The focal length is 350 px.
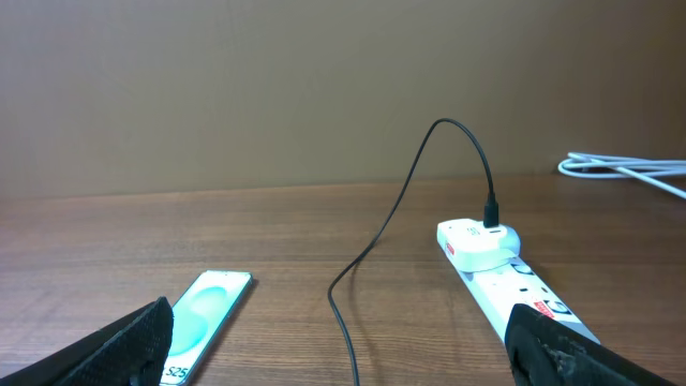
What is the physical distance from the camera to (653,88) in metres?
0.534

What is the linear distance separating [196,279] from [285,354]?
0.174 metres

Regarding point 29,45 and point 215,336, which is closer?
point 215,336

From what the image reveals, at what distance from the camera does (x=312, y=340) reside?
1.063ft

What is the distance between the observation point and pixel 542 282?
337 mm

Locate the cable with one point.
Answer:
(369, 249)

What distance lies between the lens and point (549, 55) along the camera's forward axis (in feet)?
1.733

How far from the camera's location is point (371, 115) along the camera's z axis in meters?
0.593

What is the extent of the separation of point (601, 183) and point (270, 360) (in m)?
0.558

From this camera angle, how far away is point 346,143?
0.618 meters

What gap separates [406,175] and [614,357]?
1.896ft

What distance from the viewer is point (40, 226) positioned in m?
0.601

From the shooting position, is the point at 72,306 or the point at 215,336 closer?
the point at 215,336

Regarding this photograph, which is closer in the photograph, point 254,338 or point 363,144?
point 254,338

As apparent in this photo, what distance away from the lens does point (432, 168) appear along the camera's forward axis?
62.5 cm

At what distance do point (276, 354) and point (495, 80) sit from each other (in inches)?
19.91

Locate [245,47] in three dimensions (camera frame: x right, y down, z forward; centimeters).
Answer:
(-15.2, -23.4, 56.2)

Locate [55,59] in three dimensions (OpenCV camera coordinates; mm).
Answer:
(-493, -230, 597)
